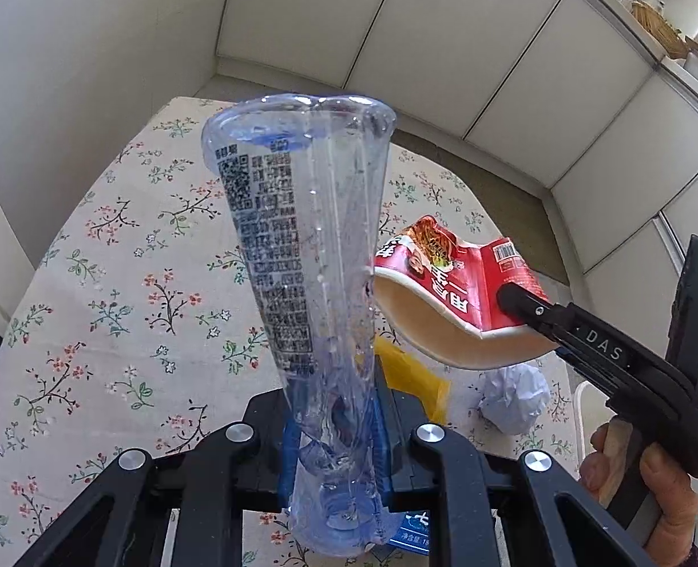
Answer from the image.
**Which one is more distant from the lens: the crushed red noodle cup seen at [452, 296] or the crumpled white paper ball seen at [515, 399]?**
the crumpled white paper ball

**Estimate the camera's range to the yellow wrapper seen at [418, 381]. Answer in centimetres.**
29.9 centimetres

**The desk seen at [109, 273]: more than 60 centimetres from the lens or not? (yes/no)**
no

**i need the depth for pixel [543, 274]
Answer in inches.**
37.6 inches

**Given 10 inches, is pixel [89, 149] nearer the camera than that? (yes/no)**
no

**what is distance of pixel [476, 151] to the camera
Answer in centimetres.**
106.4 centimetres

